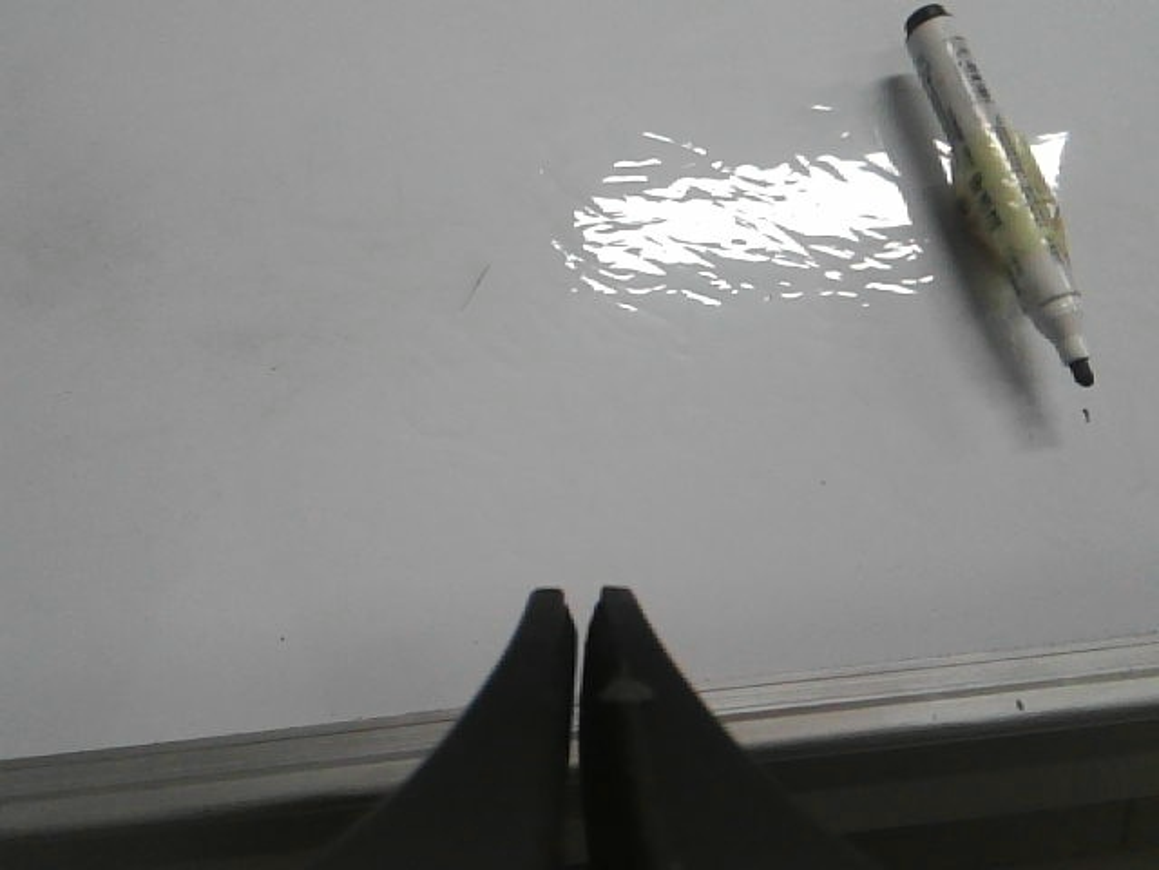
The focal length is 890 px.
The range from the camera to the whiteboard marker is 0.26 m.
